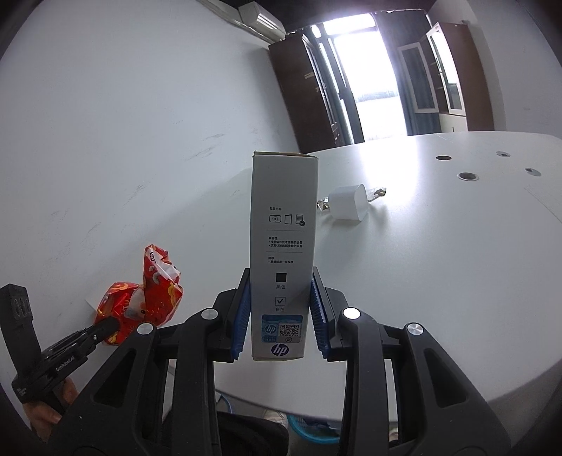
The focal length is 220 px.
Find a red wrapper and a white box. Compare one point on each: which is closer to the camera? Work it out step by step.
Red wrapper: pixel (153, 301), depth ≈ 18.1 cm
White box: pixel (283, 179), depth ≈ 9.5 cm
Comparison: 9.5 < 18.1
Answer: white box
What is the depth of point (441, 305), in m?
0.176
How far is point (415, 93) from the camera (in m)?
2.186
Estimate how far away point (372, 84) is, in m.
2.597
